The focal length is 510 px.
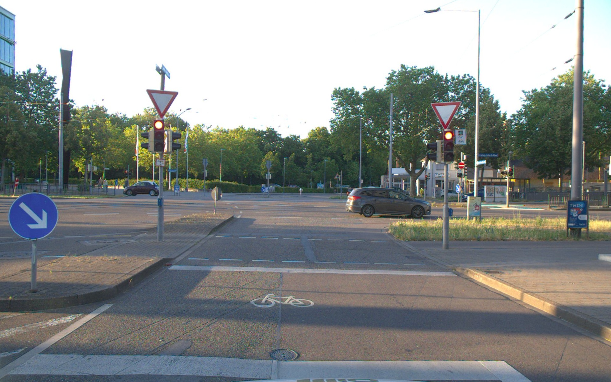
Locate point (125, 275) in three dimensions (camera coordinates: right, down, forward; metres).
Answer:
(-2.95, 1.33, 8.21)

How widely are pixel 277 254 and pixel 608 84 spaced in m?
73.5

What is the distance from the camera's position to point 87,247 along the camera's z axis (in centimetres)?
1288

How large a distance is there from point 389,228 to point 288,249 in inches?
306

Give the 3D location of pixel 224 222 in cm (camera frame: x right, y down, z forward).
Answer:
(-334, 129, 1991)

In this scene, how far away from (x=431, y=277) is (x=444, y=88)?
6226cm

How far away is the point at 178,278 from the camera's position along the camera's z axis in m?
8.87

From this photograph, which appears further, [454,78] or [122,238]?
[454,78]

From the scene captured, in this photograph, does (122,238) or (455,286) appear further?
(122,238)

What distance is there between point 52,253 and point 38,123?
65712mm

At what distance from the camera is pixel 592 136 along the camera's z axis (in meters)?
67.5

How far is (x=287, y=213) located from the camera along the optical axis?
27.5m

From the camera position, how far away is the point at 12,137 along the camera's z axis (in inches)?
2306

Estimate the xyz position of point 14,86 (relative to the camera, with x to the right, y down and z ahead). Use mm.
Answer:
(-40002, -13093, 69474)

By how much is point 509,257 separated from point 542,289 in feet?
14.1

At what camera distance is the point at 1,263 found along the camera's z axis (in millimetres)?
10443

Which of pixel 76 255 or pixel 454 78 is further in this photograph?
pixel 454 78

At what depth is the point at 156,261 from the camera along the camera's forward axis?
32.2 ft

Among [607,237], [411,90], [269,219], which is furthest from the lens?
[411,90]

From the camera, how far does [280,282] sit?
8644 millimetres

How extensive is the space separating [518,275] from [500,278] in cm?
46

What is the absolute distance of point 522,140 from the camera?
68446 millimetres

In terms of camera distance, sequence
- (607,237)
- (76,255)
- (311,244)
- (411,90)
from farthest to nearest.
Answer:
(411,90)
(607,237)
(311,244)
(76,255)
